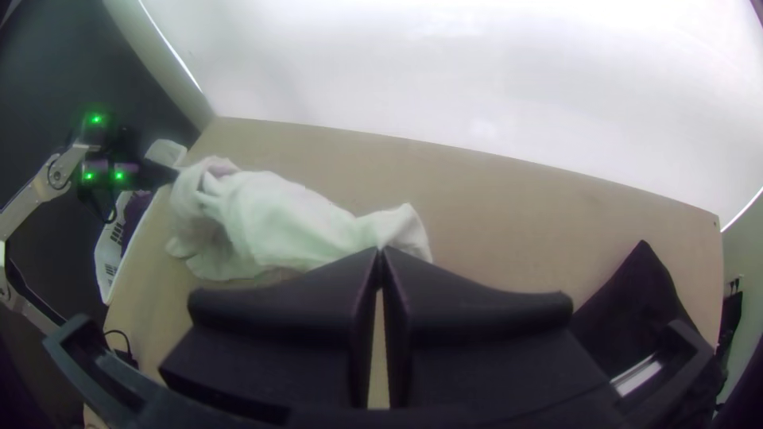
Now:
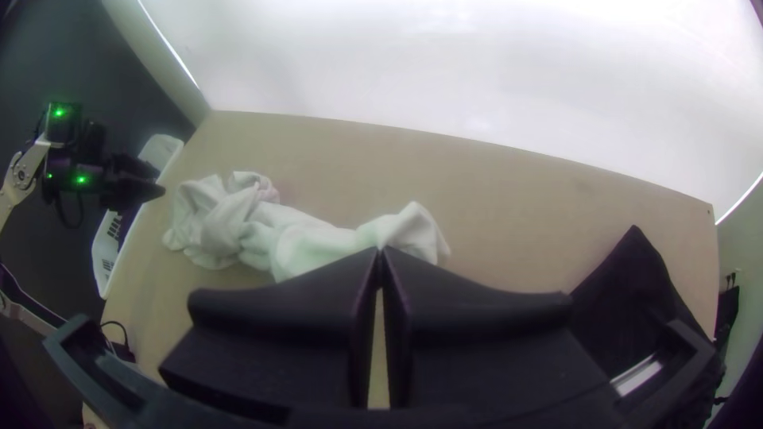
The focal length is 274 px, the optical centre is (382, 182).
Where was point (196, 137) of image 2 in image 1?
[200, 143]
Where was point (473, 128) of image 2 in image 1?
[479, 137]
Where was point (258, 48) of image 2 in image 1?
[262, 54]
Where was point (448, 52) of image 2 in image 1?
[454, 61]
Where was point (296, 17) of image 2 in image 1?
[299, 24]
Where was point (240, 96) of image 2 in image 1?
[244, 102]
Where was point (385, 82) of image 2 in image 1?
[389, 90]
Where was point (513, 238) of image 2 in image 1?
[518, 253]
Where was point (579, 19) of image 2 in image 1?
[587, 27]
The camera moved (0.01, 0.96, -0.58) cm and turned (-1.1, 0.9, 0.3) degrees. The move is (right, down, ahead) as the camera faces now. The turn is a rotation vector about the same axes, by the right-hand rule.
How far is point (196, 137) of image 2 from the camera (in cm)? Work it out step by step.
Same point in image 1: (200, 143)
Lens distortion: too large to triangulate
Depth by eye ~ 62.9 cm
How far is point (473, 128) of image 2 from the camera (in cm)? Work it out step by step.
Same point in image 1: (479, 137)
Lens distortion: small
With the camera's turn undone = (479, 137) rotated by (1.1, -0.9, -0.3) degrees = (474, 131)
Disparity in y = 131 - 128 = 3 px, too small to triangulate
Depth by eye ~ 51.2 cm
